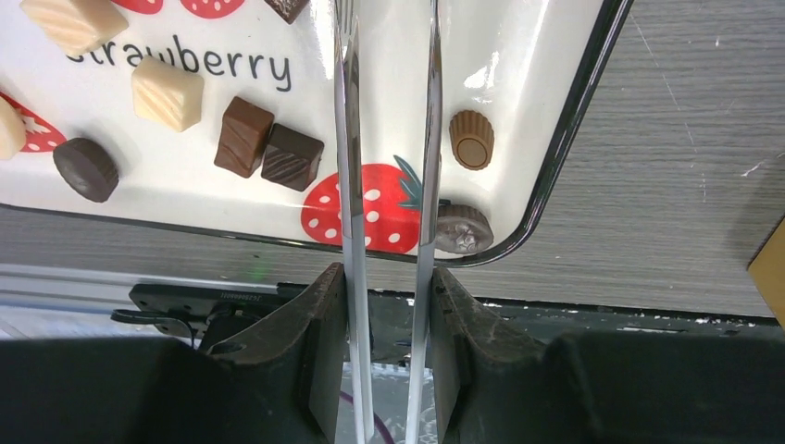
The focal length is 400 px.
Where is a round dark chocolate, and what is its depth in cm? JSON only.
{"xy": [85, 166], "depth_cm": 21.4}
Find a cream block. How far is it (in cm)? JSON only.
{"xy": [168, 88], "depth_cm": 17.7}
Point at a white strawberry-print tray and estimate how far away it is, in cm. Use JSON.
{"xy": [514, 42], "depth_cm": 15.6}
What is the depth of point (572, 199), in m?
0.211
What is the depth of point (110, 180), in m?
0.227
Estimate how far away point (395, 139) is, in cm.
19.5
